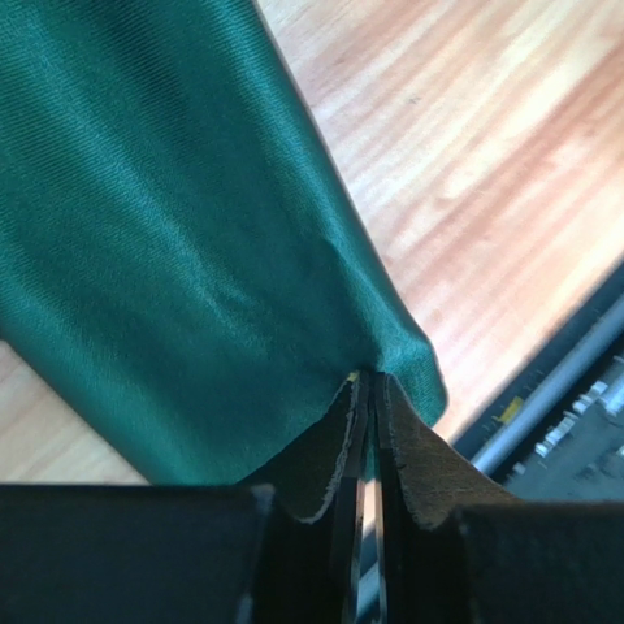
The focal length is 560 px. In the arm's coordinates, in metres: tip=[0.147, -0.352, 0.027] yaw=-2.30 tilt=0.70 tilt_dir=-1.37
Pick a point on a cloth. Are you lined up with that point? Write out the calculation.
Cloth: pixel (72, 143)
Where the gripper would land if lowered straight down: (335, 353)
Error right in the image ≈ -0.063 m
Error up in the image ≈ 0.062 m
Image right, in the arm's axes = (cos(yaw), sin(yaw)) = (cos(-2.30), sin(-2.30)) = (-0.666, -0.746)
Image up, in the arm's axes = (-sin(yaw), cos(yaw)) = (0.746, -0.666)
Move = error right × image right + error up × image up = -0.063 × (-0.666, -0.746) + 0.062 × (0.746, -0.666) = (0.088, 0.006) m
Goal = tip + move = (0.147, -0.352) + (0.088, 0.006) = (0.235, -0.346) m
Length of the move = √(0.088² + 0.006²) = 0.088 m
Lined up (within 0.02 m)? 0.088 ≥ 0.02, so no
